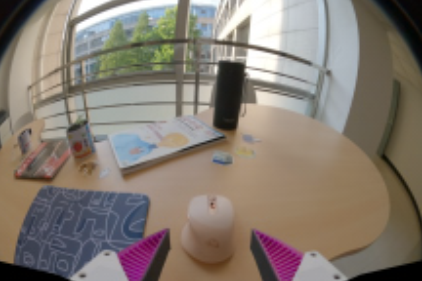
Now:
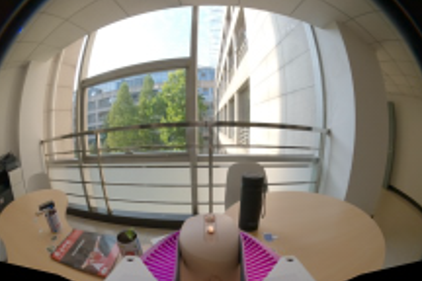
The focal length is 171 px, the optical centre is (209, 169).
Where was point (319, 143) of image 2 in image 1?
[317, 80]
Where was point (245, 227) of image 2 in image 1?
[220, 125]
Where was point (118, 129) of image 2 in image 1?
[104, 53]
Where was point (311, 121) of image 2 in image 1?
[311, 59]
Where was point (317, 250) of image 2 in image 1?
[310, 165]
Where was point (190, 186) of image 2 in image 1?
[175, 103]
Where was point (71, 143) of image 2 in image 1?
[57, 77]
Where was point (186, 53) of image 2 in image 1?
out of view
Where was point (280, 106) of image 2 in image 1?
[280, 42]
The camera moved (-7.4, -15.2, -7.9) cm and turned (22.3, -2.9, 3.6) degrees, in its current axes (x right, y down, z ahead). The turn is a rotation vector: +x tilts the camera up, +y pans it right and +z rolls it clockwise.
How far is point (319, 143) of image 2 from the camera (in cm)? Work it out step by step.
Match in image 1: (317, 80)
Lens distortion: too large to triangulate
Depth ≈ 173.0 cm
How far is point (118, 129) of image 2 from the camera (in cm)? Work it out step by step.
Match in image 1: (104, 53)
Lens distortion: too large to triangulate
Depth ≈ 167.4 cm
